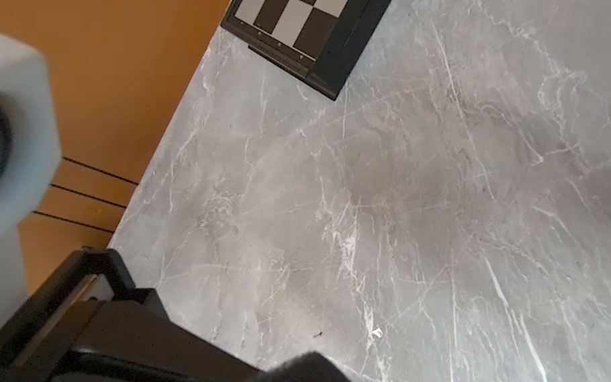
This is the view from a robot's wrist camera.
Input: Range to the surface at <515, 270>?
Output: About 25.2 centimetres.
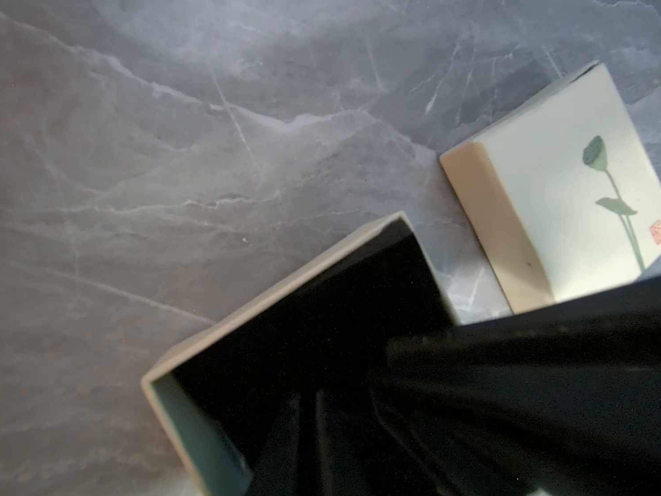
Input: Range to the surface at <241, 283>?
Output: About 11.2 centimetres.
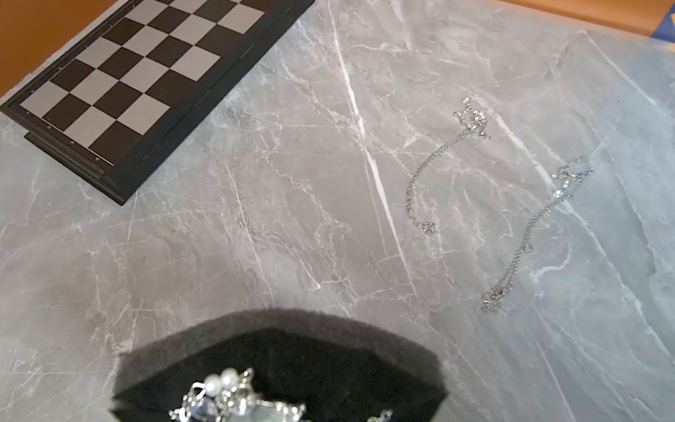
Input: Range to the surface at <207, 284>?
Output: About 29.0 centimetres.
